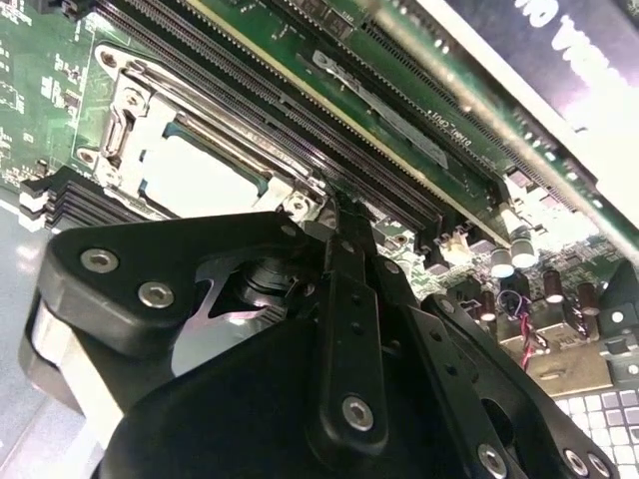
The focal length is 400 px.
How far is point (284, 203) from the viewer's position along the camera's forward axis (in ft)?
0.513

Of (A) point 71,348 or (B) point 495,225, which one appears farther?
(B) point 495,225

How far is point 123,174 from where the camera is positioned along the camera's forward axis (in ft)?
0.537

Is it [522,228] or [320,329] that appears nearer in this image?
[320,329]

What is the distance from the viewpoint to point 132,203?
0.181 m

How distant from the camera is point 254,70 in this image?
0.122 metres

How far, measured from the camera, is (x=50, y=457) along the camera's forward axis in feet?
0.554

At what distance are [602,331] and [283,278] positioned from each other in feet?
0.449

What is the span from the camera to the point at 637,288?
15.1 cm

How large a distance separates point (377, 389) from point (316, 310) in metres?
0.028

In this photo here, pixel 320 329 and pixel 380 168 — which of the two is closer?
pixel 320 329

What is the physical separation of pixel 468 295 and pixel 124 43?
6.42 inches

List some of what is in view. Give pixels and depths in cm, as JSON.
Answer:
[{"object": "cpu", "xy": [201, 180], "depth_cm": 15.4}]

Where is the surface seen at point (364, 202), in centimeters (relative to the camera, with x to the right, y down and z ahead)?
(1.8, -1.4, 15.4)

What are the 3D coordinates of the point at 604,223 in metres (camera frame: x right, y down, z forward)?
(0.038, -0.002, 0.051)

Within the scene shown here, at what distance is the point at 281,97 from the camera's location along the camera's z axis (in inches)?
4.95

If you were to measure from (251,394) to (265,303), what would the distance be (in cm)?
4.7

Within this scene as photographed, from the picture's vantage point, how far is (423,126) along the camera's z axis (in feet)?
0.404
